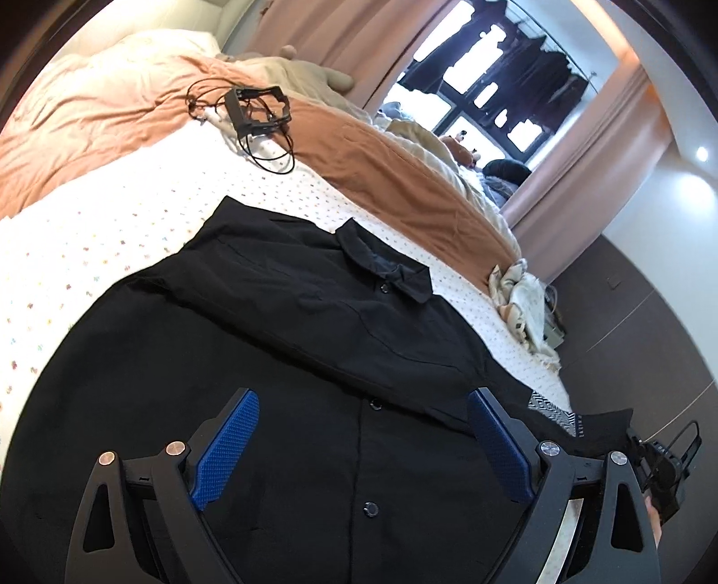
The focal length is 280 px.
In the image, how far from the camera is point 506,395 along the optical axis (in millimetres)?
381

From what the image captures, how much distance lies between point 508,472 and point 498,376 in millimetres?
406

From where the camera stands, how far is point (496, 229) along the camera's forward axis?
78.2 cm

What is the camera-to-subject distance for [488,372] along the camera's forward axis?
16.09 inches

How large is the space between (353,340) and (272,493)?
160 millimetres

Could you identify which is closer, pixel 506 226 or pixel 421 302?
pixel 421 302

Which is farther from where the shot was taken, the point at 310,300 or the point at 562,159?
the point at 562,159

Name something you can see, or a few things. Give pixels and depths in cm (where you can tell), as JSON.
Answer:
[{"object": "collar", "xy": [386, 269]}, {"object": "black shirt", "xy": [314, 323], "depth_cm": 25.1}, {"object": "orange blanket", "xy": [404, 169], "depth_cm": 63.3}]

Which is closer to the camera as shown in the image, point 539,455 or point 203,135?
point 539,455

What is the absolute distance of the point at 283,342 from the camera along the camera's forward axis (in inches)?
8.64

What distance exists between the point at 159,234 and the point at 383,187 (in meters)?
0.51

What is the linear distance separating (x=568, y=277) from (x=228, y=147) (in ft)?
6.95

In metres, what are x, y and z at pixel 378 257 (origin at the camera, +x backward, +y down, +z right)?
(-0.457, -0.058, 0.032)

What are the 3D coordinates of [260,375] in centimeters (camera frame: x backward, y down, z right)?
(-19.5, 6.3, -7.5)

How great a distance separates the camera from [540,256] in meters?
1.53

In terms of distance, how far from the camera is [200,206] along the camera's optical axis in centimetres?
30.3

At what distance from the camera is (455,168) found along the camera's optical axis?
937 mm

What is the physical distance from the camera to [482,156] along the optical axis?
2.05 meters
